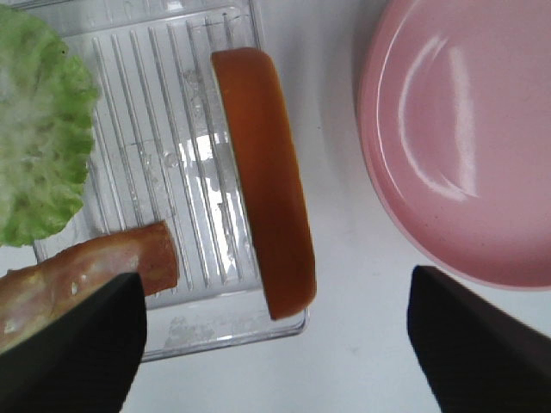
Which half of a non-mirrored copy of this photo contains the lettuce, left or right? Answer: Left
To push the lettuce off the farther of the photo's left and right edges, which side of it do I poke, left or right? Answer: Left
